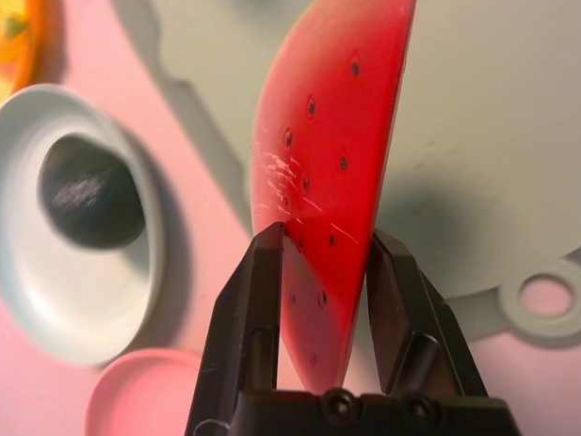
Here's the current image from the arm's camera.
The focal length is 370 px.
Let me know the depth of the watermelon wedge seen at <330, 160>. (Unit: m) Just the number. 0.097
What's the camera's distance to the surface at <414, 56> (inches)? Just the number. 6.7
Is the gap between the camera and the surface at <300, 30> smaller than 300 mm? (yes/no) yes
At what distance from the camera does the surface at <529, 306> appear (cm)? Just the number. 16.5
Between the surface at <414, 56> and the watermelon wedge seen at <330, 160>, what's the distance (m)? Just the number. 0.105
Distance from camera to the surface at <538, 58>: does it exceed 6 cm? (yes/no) yes
